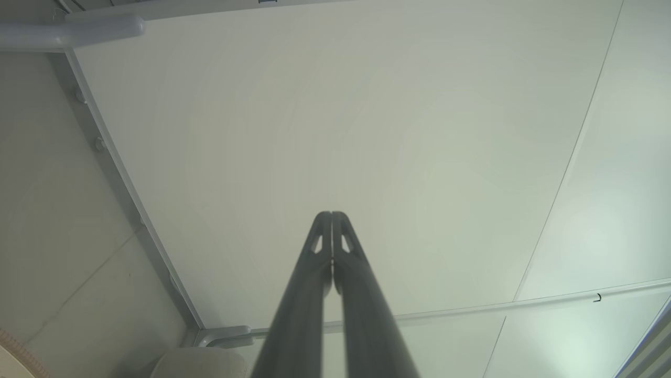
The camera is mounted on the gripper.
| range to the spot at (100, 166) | 637 mm |
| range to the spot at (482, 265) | 857 mm |
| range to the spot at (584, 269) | 893 mm |
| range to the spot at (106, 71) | 518 mm |
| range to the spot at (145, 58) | 512 mm |
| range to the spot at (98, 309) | 588 mm |
